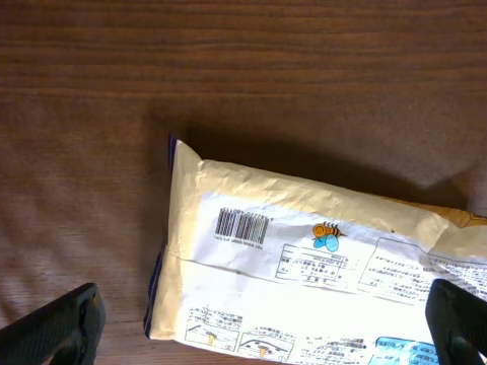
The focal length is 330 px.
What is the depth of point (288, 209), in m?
0.165
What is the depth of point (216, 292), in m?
0.178
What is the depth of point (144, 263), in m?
0.210
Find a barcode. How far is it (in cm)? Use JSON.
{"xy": [240, 224], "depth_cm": 16.6}
